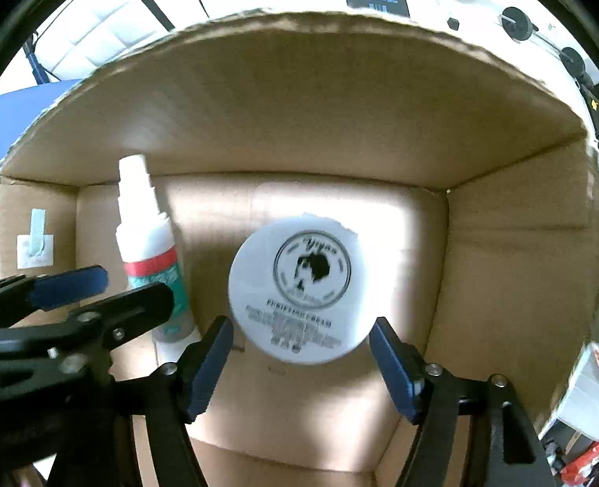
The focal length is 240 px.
1. Measure the cream jar at (298,291) to the surface at (175,378), straight line. In centimeters, please.
Best guess: 5.2 cm.
2. Measure the surface at (145,129) to the surface at (250,433), straight line. In centimeters, please.
Best guess: 20.4 cm.
3. Measure the surface at (171,129) to the surface at (372,425), straight line. In centimeters, please.
Best guess: 20.4 cm.
4. Measure the surface at (136,181) to the surface at (209,348), straight line. In centimeters, please.
Best guess: 8.1 cm.
5. The surface at (372,425) is how far from the camera? In centimeters, please.
It's roughly 12.9 cm from the lens.
6. Depth check: which is nearer the camera, the surface at (250,433) or the cream jar at (298,291)?
Going with the cream jar at (298,291).
7. Report the depth value at the surface at (171,129). In centimeters, please.
Approximately 7.5 cm.
8. Checking: how far is the surface at (145,129) from my camera right now? In centimeters, please.
Somewhere near 7.1 cm.
